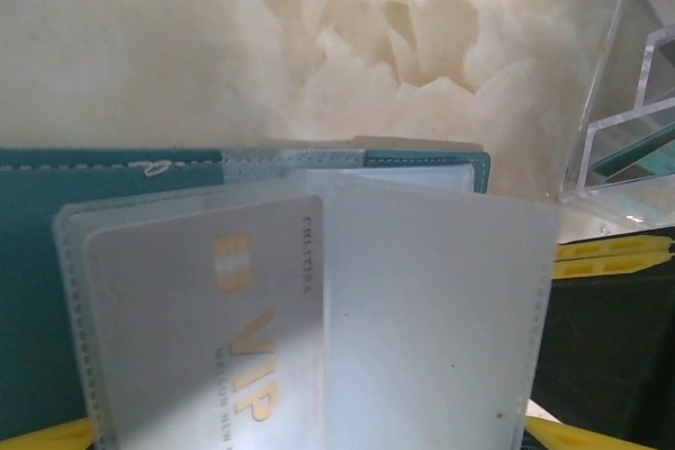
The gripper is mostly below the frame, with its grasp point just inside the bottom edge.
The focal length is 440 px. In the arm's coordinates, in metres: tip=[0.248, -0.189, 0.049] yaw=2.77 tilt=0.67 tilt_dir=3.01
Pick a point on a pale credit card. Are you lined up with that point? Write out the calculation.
Pale credit card: at (207, 300)
Going straight down, the gripper lands at: (277, 394)
Gap right in the image ≈ -0.017 m
Gap up in the image ≈ 0.030 m
Image right, in the arm's axes = (cos(yaw), sin(yaw)) = (cos(2.77), sin(2.77)) = (-0.932, 0.363)
Image up, in the arm's axes = (-sin(yaw), cos(yaw)) = (-0.363, -0.932)
Move = gap right · image right + gap up · image up = -0.017 · (-0.932, 0.363) + 0.030 · (-0.363, -0.932) = (0.005, -0.034) m
Goal = tip + move = (0.248, -0.189) + (0.005, -0.034) = (0.253, -0.223) m
Distance to move = √(0.005² + (-0.034)²) = 0.034 m
Lined up (within 0.02 m)? 0.034 ≥ 0.02, so no
